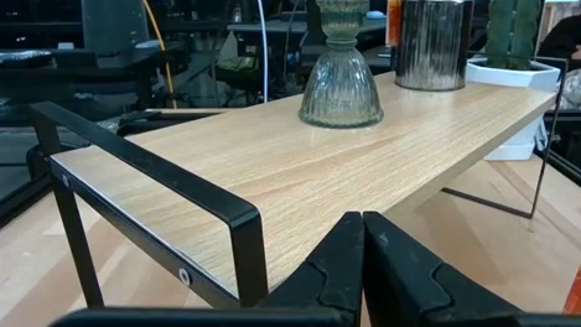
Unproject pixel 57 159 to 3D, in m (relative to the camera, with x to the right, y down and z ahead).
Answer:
(-0.131, -0.003, 0.237)

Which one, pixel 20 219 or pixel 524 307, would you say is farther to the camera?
pixel 20 219

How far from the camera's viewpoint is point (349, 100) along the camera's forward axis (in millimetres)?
290

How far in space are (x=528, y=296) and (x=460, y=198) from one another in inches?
7.11

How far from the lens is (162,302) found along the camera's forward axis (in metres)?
0.339

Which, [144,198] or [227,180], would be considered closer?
[144,198]

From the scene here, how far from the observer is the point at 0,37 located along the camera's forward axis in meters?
2.521

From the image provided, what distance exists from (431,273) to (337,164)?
0.159m

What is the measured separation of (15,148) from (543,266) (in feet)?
9.129

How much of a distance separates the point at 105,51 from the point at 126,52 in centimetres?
9.4

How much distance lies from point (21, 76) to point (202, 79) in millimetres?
816

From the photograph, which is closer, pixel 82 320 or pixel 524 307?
pixel 82 320

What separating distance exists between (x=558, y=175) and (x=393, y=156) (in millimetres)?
458

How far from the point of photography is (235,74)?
2.006 metres

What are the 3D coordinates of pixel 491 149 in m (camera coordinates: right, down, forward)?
(0.136, -0.010, 0.260)

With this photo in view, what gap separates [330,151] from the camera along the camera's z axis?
9.61 inches

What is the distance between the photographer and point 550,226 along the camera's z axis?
428 millimetres

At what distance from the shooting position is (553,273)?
353 millimetres

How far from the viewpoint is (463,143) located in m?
0.251

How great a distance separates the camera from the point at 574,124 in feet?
2.413

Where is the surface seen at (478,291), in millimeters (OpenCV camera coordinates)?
(30, 20, 62)

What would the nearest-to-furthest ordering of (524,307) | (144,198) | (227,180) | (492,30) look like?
1. (144,198)
2. (227,180)
3. (524,307)
4. (492,30)

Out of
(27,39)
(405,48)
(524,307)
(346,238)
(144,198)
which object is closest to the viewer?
(346,238)
